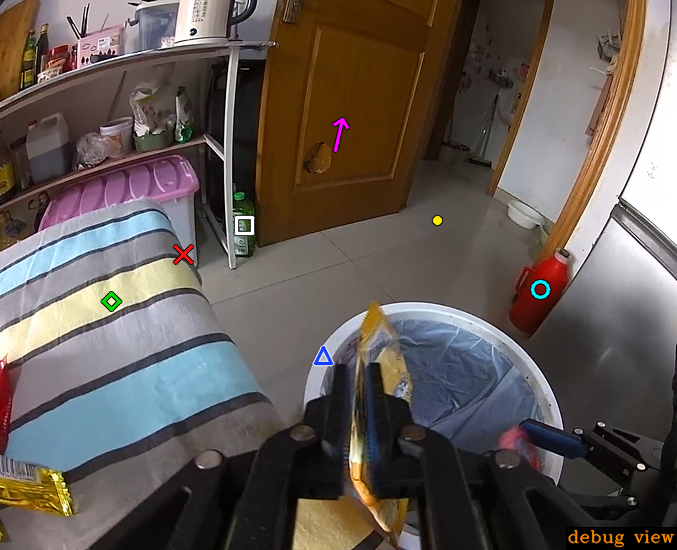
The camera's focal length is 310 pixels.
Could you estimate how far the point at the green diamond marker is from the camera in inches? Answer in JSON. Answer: {"estimate_in": 7.5}
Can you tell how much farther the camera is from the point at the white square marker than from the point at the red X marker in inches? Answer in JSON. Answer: {"estimate_in": 28.7}
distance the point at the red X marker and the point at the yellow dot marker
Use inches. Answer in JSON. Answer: {"estimate_in": 60.1}
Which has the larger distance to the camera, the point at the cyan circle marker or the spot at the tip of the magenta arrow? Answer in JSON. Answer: {"estimate": "spot at the tip of the magenta arrow"}
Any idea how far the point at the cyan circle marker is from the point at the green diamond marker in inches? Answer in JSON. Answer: {"estimate_in": 42.3}
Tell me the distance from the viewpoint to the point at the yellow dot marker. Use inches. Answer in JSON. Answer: {"estimate_in": 62.8}
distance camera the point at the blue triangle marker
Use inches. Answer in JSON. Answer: {"estimate_in": 9.4}
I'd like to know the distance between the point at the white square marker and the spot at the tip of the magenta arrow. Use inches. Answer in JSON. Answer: {"estimate_in": 20.2}
